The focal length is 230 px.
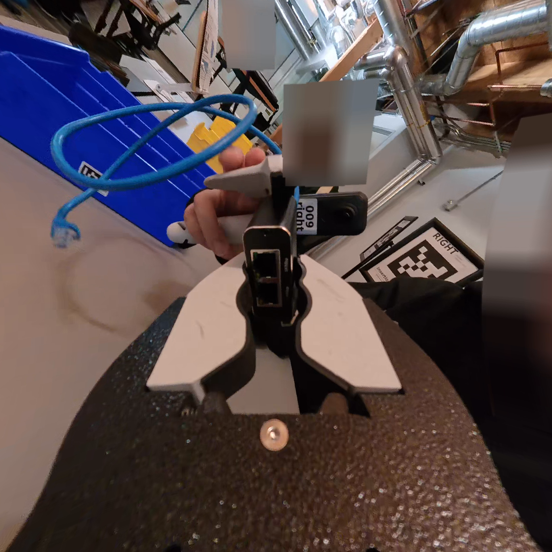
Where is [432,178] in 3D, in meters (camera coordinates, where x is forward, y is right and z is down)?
(3.524, 2.378, -1.490)

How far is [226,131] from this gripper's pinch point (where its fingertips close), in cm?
149.8

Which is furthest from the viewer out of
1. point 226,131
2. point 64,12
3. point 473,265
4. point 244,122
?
point 64,12

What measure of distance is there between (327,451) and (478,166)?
4315 millimetres

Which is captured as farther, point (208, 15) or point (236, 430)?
point (208, 15)

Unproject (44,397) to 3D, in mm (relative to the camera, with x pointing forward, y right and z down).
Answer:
(181, -181, 95)

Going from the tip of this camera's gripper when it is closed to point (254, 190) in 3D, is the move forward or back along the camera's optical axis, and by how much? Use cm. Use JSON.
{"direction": "forward", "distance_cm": 1.9}

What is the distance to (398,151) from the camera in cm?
372.4

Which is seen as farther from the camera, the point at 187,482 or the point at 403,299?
the point at 403,299

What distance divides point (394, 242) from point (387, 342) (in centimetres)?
118.8

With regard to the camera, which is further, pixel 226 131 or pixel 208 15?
pixel 226 131

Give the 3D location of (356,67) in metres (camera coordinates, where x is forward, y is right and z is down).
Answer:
(3.345, 1.156, -3.008)

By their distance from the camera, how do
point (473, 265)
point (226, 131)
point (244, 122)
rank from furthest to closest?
point (226, 131)
point (473, 265)
point (244, 122)

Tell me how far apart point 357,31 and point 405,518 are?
16.822ft

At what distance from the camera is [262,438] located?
4.9 cm

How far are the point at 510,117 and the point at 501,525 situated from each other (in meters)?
4.130

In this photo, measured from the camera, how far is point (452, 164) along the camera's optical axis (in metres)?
3.404

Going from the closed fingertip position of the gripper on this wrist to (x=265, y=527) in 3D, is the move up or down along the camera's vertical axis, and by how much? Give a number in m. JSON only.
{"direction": "down", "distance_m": 0.052}

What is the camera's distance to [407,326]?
1.293 feet

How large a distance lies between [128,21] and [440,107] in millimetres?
4375

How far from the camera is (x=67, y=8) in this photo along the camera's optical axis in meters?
2.527

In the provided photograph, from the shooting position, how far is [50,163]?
31.0cm

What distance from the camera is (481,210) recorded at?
276.1cm

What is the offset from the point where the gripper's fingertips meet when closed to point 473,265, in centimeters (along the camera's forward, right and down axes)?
(56.6, 60.4, -2.1)

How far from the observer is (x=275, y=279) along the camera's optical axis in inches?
4.37

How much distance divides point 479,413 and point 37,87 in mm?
656

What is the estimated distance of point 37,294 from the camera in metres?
0.218
